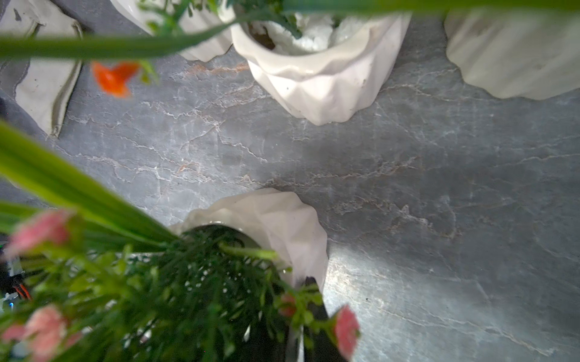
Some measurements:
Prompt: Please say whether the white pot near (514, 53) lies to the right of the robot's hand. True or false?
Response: true

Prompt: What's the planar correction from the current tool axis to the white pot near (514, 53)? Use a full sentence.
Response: The in-plane displacement from the gripper axis to the white pot near (514, 53) amounts to 0.105 meters to the right and 0.094 meters up.

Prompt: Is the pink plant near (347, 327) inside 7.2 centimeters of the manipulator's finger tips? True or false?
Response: true

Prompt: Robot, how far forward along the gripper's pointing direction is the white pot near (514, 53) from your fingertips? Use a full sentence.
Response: Measured along the approach axis, the fingertips are short of the white pot near (514, 53) by 0.049 meters.

